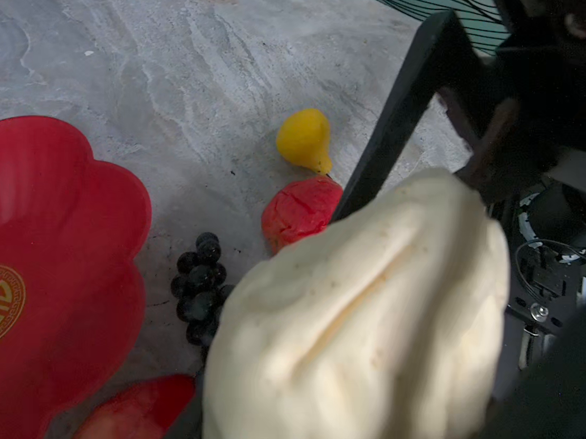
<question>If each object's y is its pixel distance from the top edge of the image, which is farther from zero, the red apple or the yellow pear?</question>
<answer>the red apple</answer>
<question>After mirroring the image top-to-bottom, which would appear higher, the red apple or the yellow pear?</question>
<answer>the red apple</answer>
